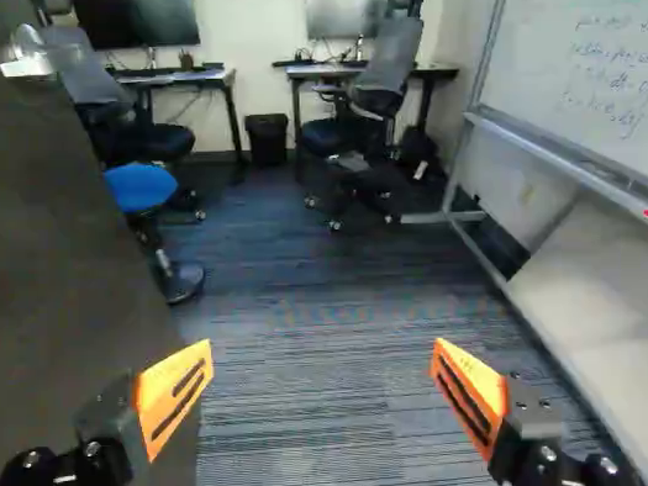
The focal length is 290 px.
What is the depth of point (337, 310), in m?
1.360
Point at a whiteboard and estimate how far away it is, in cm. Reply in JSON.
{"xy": [594, 62], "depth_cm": 82.2}
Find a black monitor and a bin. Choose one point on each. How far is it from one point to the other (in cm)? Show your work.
Black monitor: at (145, 15), depth ≈ 202.4 cm
Bin: at (264, 127), depth ≈ 245.9 cm
Gap across the image ≈ 97.2 cm
Depth gap = 245.9 - 202.4 = 43.5 cm
Total distance = √(gap across the image² + depth gap²) = √(97.2² + 43.5²) = 106.5 cm
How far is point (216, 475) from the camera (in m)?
0.875
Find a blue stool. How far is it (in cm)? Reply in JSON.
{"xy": [145, 188], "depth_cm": 109.6}
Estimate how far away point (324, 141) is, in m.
1.587
